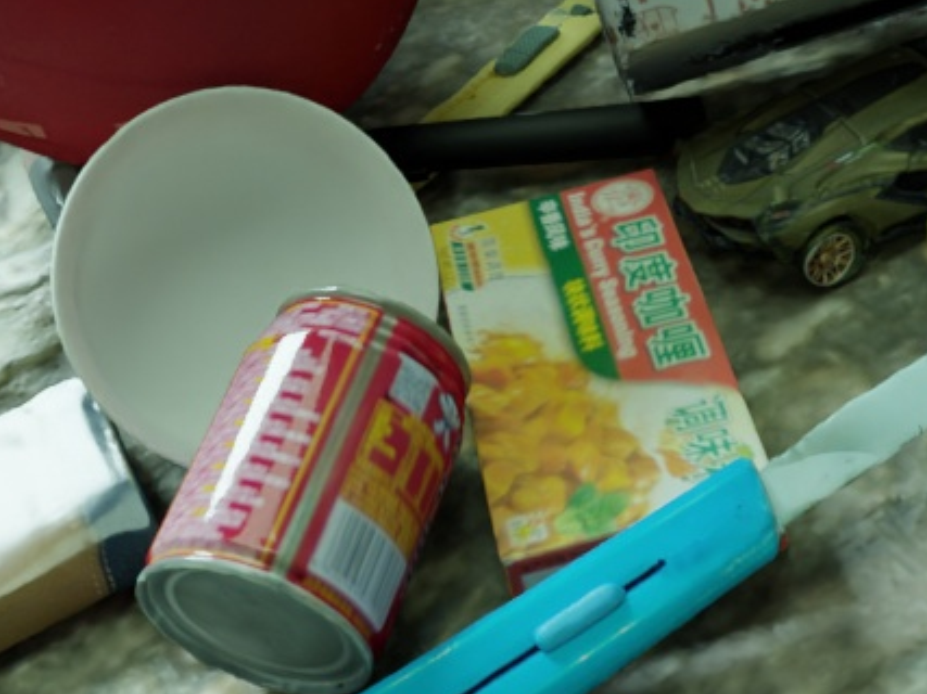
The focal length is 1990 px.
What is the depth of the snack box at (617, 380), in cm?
59.3
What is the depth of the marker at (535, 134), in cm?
69.7
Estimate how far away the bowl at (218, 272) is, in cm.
61.9
